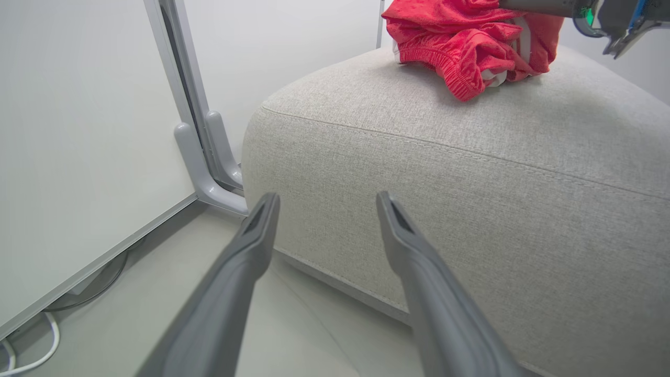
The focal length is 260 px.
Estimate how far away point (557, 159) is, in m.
0.20
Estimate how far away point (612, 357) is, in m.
0.21
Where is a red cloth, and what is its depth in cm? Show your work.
Position in the image: (454, 34)
Endpoints: (399, 50), (555, 50)
Size in pixels = 555 - 399 = 156 px
Physical size ≈ 17.3 cm
Depth = focal length × physical size / size in pixels = 260 × 17.3 / 156 = 28.8 cm
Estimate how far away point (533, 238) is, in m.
0.21
